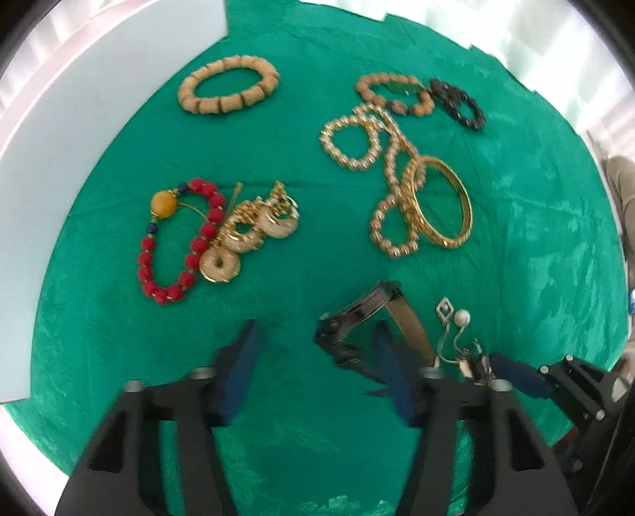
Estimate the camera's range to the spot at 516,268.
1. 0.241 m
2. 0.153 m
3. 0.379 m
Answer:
2. 0.153 m
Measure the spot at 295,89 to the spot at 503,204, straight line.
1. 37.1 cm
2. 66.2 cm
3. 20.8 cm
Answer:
3. 20.8 cm
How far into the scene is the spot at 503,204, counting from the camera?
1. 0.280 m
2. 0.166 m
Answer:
2. 0.166 m
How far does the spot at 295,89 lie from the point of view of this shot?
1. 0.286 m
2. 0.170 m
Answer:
2. 0.170 m
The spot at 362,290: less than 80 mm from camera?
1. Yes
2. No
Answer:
2. No
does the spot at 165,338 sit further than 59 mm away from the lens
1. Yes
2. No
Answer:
1. Yes
